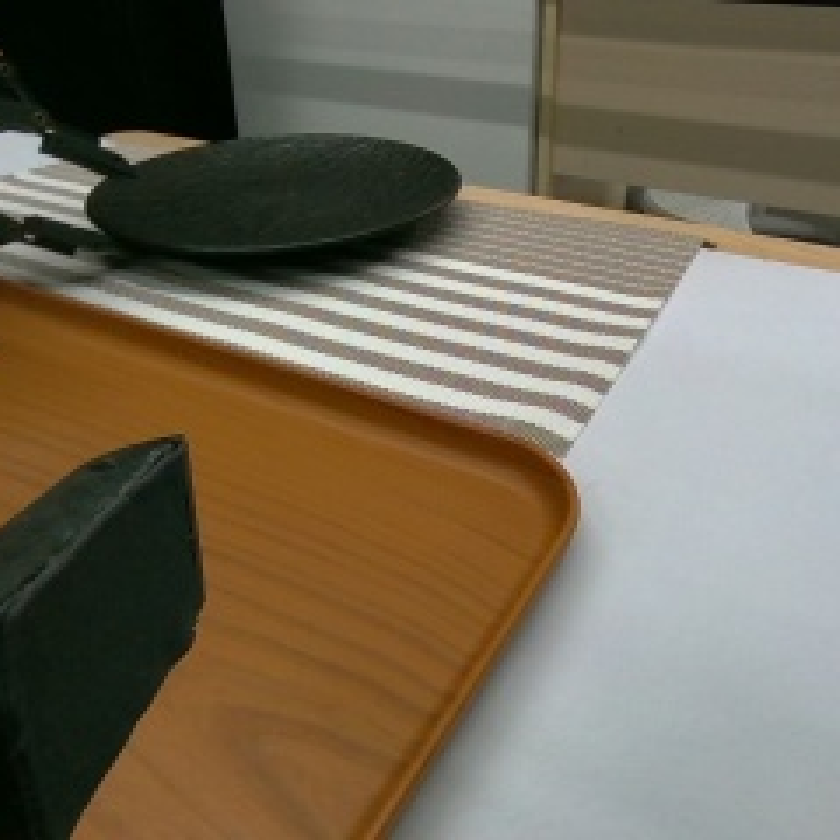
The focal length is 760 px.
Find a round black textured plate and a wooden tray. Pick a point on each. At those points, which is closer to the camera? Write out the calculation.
Round black textured plate: at (285, 194), depth ≈ 46.0 cm
Wooden tray: at (390, 519), depth ≈ 22.9 cm
Comparison: 22.9 < 46.0
Closer: wooden tray
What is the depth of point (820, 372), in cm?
30.6
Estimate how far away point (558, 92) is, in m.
1.448
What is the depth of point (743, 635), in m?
0.196
